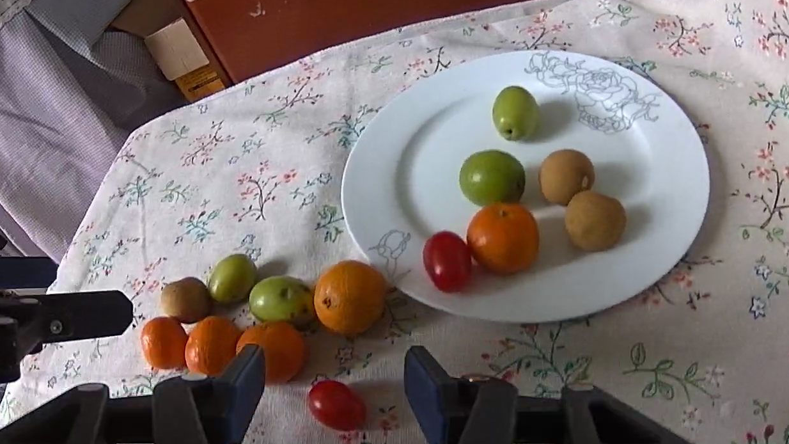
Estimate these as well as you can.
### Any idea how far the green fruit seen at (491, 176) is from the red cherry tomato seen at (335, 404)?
12.8 centimeters.

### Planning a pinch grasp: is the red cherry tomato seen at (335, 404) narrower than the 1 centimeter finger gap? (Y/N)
N.

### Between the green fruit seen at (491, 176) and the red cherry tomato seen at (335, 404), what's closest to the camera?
The red cherry tomato.

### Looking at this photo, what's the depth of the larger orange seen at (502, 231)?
19.1 centimeters.

